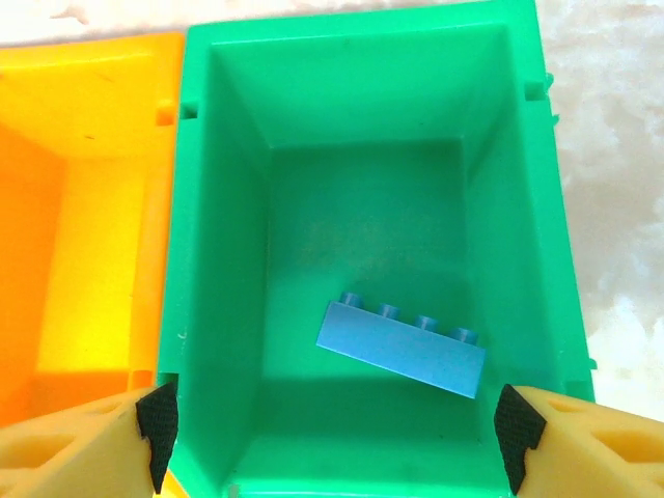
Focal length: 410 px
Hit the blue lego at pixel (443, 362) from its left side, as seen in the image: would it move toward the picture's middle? No
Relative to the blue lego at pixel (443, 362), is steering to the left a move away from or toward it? Away from
